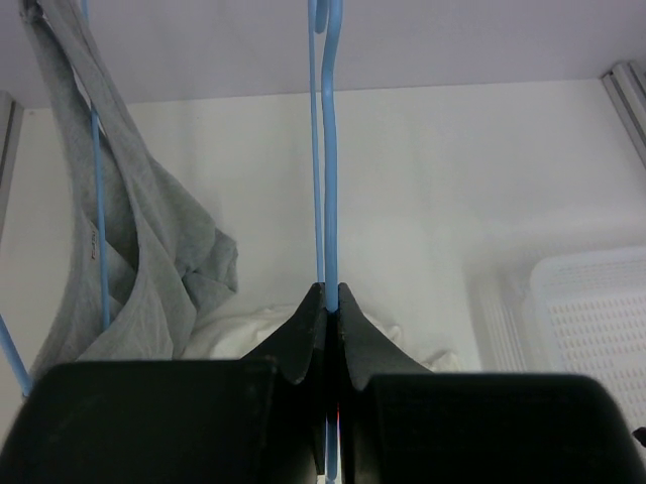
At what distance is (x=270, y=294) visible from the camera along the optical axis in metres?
0.532

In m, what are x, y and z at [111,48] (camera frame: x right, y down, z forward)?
(-0.288, -0.258, 0.518)

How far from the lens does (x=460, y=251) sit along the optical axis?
57.3 cm

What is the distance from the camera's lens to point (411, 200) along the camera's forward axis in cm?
59.5

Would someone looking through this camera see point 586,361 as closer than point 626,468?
No

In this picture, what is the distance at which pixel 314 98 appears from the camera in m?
0.632

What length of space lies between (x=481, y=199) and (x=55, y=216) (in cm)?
62.2

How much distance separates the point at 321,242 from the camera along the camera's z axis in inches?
22.08

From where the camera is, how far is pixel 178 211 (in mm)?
440

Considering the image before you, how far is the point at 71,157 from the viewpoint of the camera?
23.8 centimetres

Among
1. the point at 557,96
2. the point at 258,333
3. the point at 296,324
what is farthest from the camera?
the point at 557,96

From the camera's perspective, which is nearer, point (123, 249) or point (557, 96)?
point (123, 249)

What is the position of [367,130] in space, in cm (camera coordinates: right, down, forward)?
(6.3, -17.9, 63.0)

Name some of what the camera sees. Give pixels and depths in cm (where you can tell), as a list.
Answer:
- light blue wire hanger (329, 151)
- grey garment (141, 242): 31.3 cm

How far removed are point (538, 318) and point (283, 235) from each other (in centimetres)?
33.9

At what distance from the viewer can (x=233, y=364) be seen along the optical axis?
3.4 cm

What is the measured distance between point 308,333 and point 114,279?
23.1 cm

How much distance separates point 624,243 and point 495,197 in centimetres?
20.9
